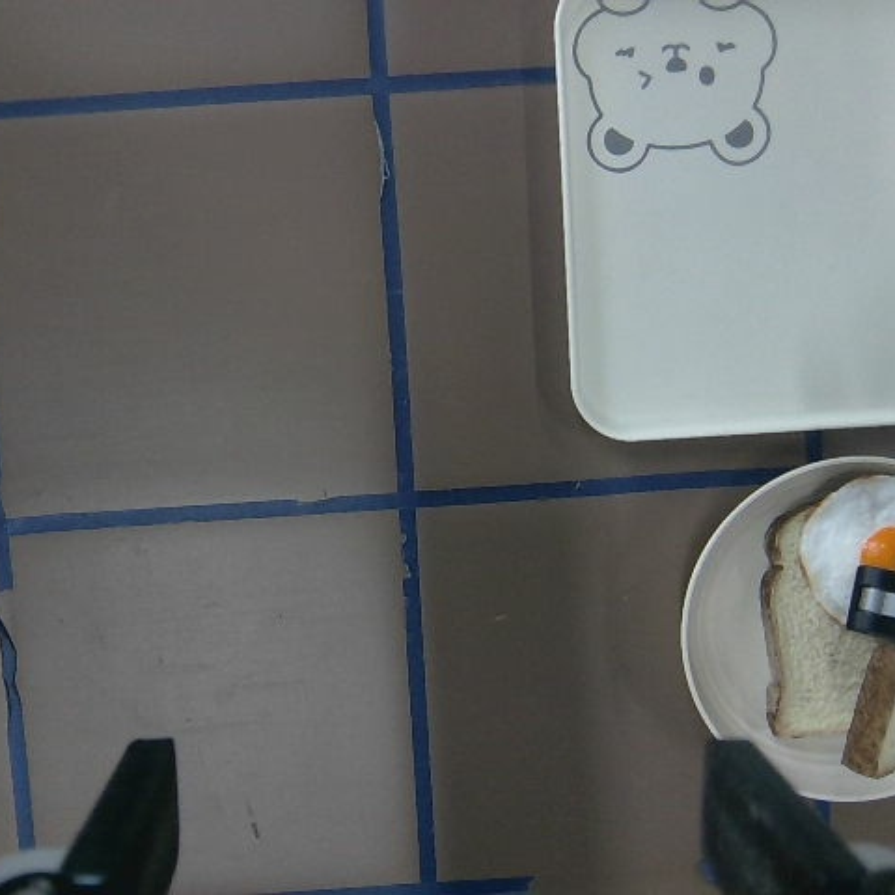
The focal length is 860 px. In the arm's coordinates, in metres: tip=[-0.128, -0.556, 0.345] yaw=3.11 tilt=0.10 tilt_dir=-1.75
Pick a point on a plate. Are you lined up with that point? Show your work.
Plate: pixel (718, 634)
Spot straight below the gripper: (385, 538)
Offset right in the picture: about 0.193 m
Offset up in the picture: about -0.062 m
Picture right, in the arm's axes = (cos(yaw), sin(yaw)) = (cos(3.11), sin(3.11)) = (-1.000, 0.032)
Picture up, in the arm's axes = (-sin(yaw), cos(yaw)) = (-0.032, -1.000)
Move = offset right * picture right + offset up * picture up = 0.193 * (-1.000, 0.032) + (-0.062) * (-0.032, -1.000) = (-0.191, 0.068) m
Target = tip + move = (-0.128, -0.556) + (-0.191, 0.068) = (-0.319, -0.488) m
Length of the move = sqrt((-0.191)^2 + 0.068^2) = 0.203 m
Lined up (within 0.02 m)? 0.203 >= 0.02, so no
